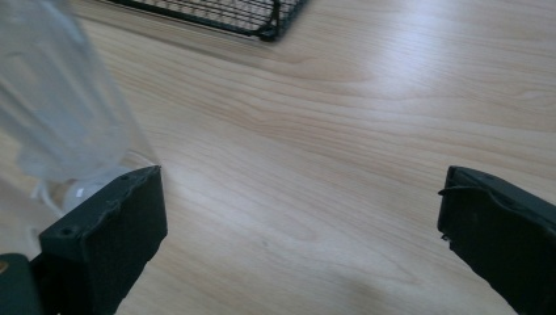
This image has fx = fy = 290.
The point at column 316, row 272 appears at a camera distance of 0.134 m.
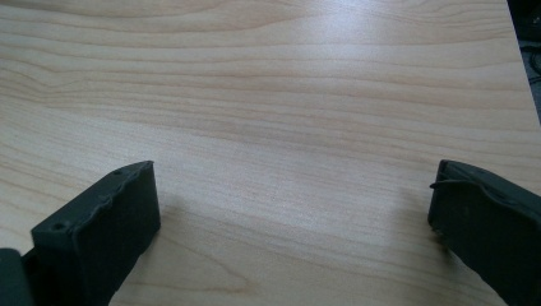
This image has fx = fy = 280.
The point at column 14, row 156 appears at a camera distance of 0.111 m.
